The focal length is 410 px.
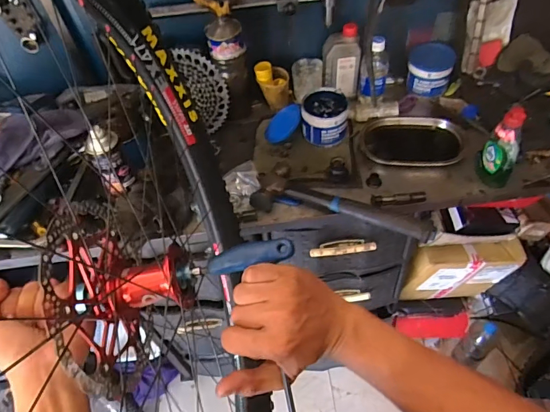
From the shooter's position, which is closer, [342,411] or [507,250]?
[507,250]

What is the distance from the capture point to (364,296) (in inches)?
40.47

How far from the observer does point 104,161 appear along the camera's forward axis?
0.778 meters

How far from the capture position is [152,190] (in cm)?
88.5

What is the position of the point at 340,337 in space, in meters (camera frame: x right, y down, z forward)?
(0.063, 0.126, 0.395)

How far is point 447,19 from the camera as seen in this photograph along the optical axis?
927 millimetres

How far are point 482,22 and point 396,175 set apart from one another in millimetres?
373

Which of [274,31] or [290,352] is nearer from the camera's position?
[290,352]

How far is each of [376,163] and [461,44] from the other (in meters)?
0.343

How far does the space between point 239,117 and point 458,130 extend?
1.666 ft

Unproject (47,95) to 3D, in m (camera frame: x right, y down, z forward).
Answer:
(-0.552, -0.269, 0.998)

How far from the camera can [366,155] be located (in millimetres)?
896

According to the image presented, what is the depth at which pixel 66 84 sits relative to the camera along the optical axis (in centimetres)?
100.5

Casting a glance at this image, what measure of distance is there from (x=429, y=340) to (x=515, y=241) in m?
0.537

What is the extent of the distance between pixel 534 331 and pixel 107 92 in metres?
1.426

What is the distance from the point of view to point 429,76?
0.946 m

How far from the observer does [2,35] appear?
872 millimetres

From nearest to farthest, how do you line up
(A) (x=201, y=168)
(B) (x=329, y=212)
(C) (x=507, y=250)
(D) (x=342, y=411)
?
(A) (x=201, y=168) < (B) (x=329, y=212) < (C) (x=507, y=250) < (D) (x=342, y=411)

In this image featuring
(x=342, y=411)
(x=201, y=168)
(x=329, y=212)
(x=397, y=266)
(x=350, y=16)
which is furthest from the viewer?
(x=342, y=411)

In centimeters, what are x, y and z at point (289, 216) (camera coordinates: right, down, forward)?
(2.9, 2.0, 81.2)

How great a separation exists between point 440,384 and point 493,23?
0.870m

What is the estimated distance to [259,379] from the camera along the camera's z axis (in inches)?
14.35

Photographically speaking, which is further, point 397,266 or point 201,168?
point 397,266
